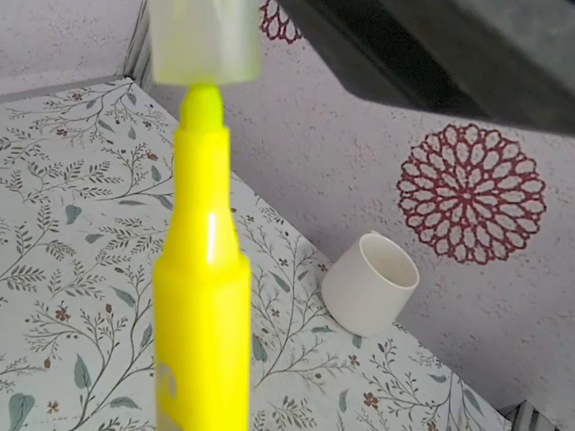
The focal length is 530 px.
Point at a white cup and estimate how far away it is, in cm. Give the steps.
Position in the image: (367, 280)
Edges: (335, 321), (405, 251)
Span in the image = sqrt((405 - 335)^2 + (321 - 251)^2) = 99 px
True span: about 11.9 cm
Distance from the camera = focal length * true span / span in the image = 530 * 11.9 / 99 = 63.7 cm
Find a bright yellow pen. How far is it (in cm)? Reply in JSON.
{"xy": [204, 327], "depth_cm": 7.6}
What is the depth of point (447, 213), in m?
0.69
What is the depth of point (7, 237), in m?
0.55
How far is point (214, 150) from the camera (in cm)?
7.5
